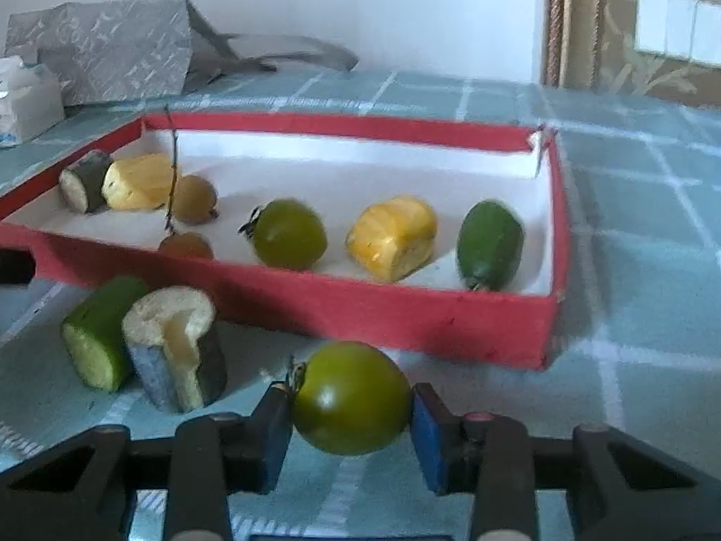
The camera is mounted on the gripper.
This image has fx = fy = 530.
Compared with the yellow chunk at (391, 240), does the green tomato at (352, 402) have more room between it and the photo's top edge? yes
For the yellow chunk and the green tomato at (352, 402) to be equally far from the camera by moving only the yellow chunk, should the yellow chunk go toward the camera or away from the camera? toward the camera
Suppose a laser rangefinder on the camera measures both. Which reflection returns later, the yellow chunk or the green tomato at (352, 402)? the yellow chunk
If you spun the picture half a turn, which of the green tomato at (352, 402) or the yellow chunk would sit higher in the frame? the green tomato
